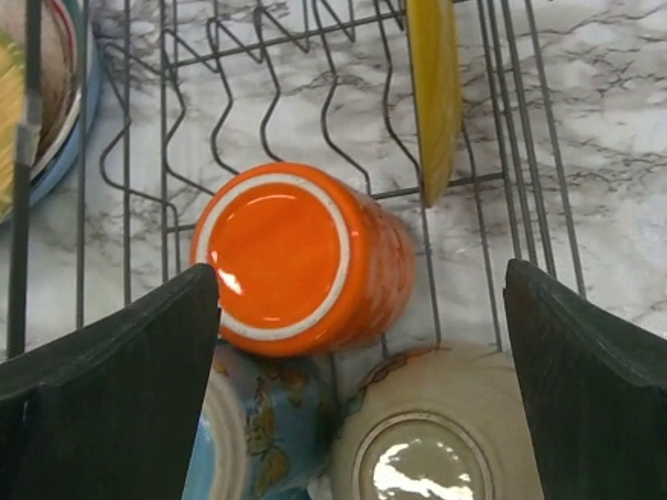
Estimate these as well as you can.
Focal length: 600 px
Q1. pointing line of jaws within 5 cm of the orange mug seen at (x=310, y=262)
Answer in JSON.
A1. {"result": false}

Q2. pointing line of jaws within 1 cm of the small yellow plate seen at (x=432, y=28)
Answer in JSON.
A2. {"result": false}

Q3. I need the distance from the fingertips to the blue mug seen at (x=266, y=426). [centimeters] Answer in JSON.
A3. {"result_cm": 11.3}

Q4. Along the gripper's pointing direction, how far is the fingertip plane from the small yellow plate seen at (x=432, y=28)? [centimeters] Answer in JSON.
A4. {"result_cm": 11.2}

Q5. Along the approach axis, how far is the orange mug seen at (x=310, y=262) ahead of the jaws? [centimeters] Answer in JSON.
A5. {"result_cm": 5.7}

